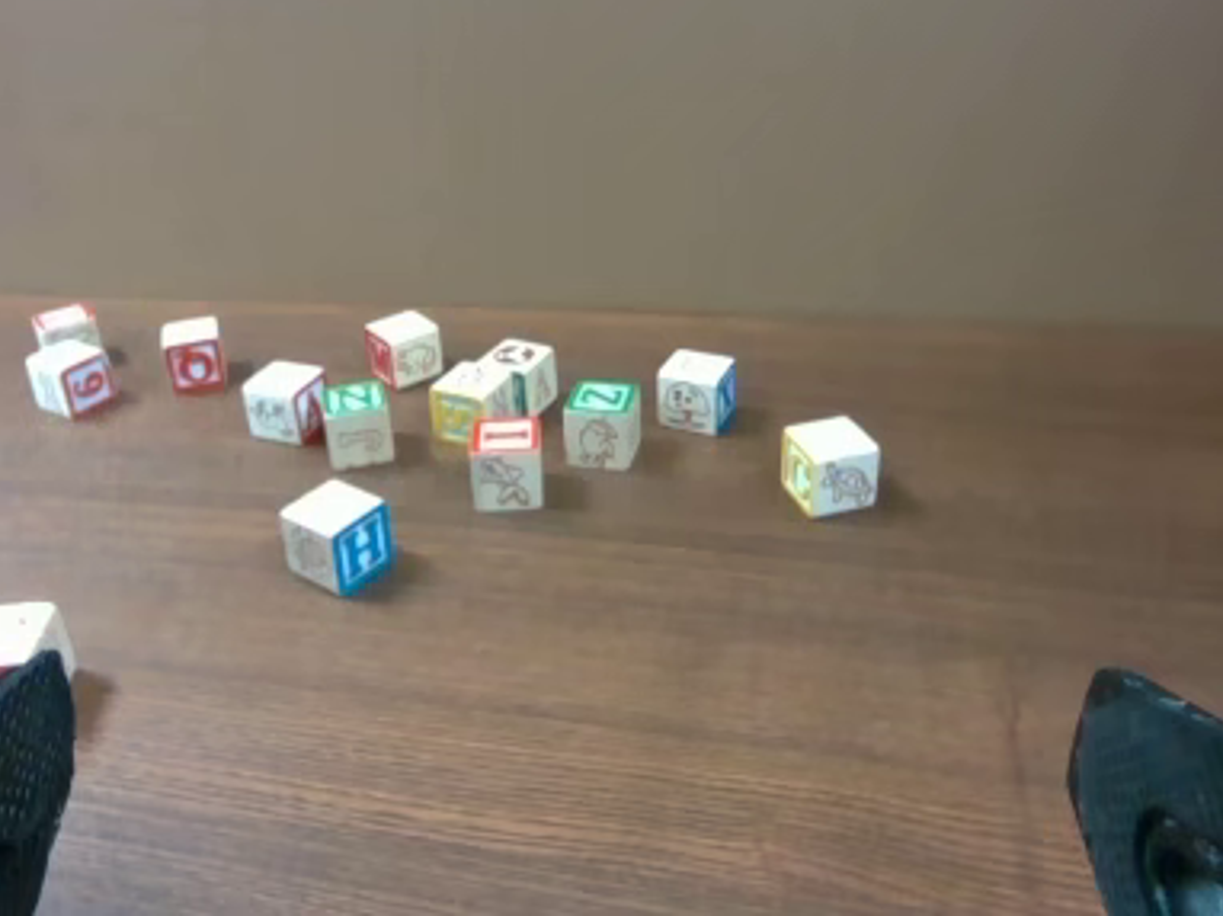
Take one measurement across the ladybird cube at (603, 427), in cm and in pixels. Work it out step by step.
Physical size ≈ 3.9 cm
Endpoints: (603, 382), (603, 466)
Size in the image = 466 - 382 = 84 px
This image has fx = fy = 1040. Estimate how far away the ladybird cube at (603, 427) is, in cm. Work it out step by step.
Distance = focal length * physical size / size in the image = 1040 * 3.9 / 84 = 48.3 cm
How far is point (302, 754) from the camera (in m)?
0.34
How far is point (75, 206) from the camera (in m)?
0.69
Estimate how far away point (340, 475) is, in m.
0.49
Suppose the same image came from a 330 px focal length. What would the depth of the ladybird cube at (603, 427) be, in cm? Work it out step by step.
Distance = focal length * physical size / size in the image = 330 * 3.9 / 84 = 15.3 cm
